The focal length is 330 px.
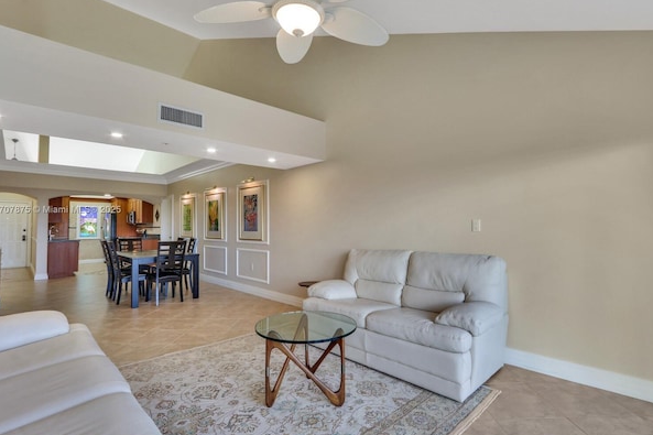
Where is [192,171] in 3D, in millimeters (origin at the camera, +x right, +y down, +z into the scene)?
(-3126, -1083, 7823)

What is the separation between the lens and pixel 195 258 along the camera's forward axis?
6.01 m

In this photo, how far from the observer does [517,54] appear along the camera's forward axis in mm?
3021

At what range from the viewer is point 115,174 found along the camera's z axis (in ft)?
27.2

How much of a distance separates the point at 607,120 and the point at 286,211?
4091 mm

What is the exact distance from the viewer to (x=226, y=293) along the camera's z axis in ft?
20.7

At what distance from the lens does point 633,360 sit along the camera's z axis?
2493 mm

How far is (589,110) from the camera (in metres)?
2.67

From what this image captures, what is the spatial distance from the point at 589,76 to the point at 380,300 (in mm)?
2703

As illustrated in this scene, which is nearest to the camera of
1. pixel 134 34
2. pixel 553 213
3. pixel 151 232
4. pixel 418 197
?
pixel 553 213

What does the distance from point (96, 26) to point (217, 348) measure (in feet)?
13.1

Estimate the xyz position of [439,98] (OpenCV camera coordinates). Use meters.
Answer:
(1.22, -1.28, 3.53)

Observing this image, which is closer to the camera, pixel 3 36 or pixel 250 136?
pixel 3 36

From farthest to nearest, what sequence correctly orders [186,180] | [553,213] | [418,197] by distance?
[186,180]
[418,197]
[553,213]

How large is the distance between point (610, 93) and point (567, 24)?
64cm

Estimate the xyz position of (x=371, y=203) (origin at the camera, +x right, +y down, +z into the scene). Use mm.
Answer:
(571, -183, 4202)

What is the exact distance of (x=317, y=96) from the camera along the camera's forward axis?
187 inches

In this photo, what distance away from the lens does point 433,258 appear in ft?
10.8

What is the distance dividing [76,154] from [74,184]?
2515mm

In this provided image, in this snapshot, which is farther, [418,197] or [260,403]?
[418,197]

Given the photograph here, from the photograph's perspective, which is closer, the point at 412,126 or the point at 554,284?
the point at 554,284

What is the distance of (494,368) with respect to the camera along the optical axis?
2827mm

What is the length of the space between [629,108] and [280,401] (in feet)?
11.2
